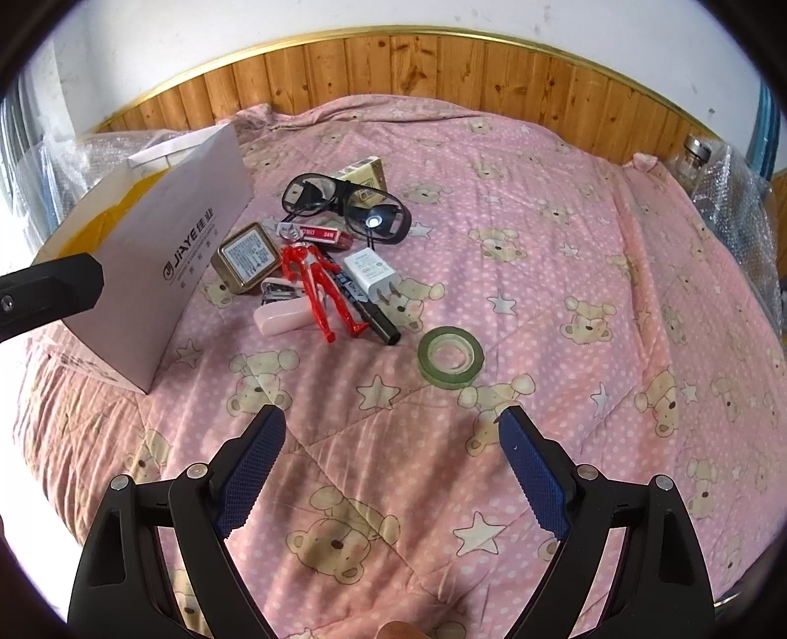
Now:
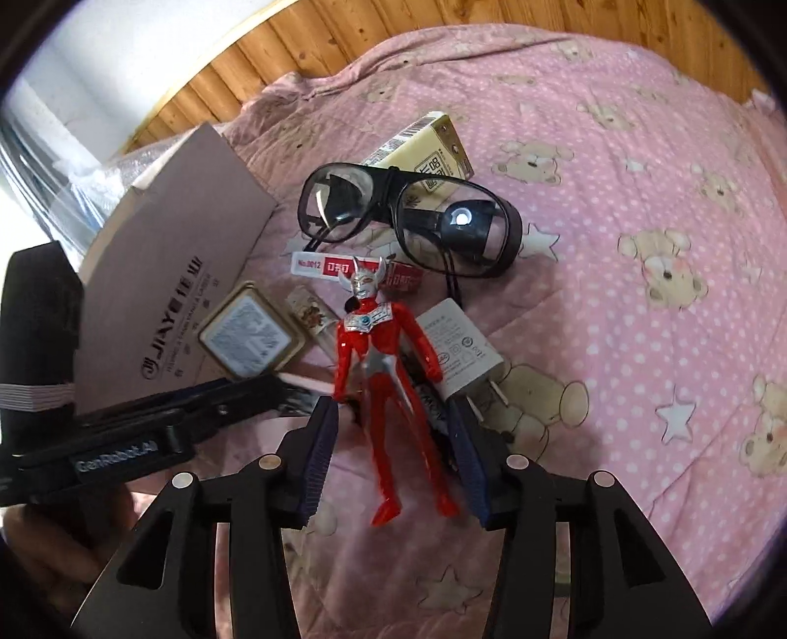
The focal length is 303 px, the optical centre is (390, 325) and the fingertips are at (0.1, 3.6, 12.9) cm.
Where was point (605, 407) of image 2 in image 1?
[456, 296]
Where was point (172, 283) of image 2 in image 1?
[195, 219]
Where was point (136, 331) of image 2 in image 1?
[166, 242]
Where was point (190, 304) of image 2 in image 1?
[201, 238]
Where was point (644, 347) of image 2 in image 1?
[478, 274]
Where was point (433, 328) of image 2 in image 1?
[360, 258]
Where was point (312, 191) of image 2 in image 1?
[291, 188]
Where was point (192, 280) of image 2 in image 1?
[205, 222]
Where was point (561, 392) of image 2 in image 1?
[430, 289]
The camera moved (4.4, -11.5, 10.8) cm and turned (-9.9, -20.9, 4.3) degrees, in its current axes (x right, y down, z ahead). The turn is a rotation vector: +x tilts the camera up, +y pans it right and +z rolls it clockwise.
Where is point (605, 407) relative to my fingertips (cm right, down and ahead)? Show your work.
Match in image 1: (456, 296)
Lens distortion: too large to triangulate
Estimated depth ≈ 11.2 cm
Right of the camera ≈ 10.1 cm
Down from the camera ≈ 3.8 cm
Offset = (right, down, depth) - fingertips = (10.1, 3.8, 11.2) - (0.1, 3.6, 12.9) = (10.0, 0.2, -1.7) cm
If I closed now, would that point be between the fingertips? no
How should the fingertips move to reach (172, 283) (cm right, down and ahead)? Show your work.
Match in image 1: (195, 219)
Lens distortion: too large to triangulate
Estimated depth ≈ 20.8 cm
Right of the camera ≈ -18.6 cm
Down from the camera ≈ -3.6 cm
Offset = (right, down, depth) - fingertips = (-18.6, -3.6, 20.8) - (0.1, 3.6, 12.9) = (-18.7, -7.2, 7.9) cm
If I closed now, would that point be between the fingertips? no
